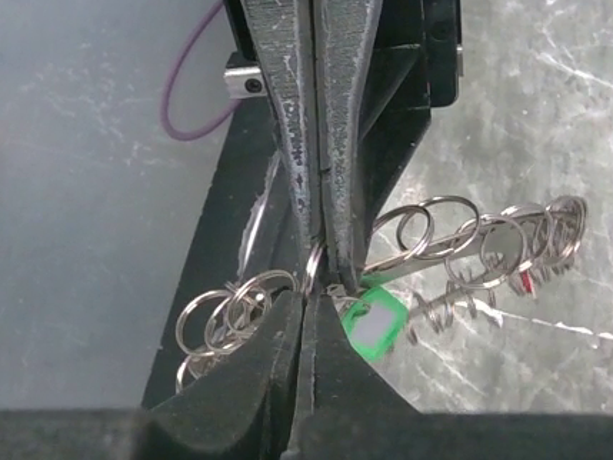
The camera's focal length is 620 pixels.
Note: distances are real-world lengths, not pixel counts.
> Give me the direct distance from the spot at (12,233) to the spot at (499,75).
46.3 centimetres
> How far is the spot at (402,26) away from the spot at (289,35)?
4.5 centimetres
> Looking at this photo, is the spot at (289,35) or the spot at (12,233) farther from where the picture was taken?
The spot at (12,233)
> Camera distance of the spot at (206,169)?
53.5 centimetres
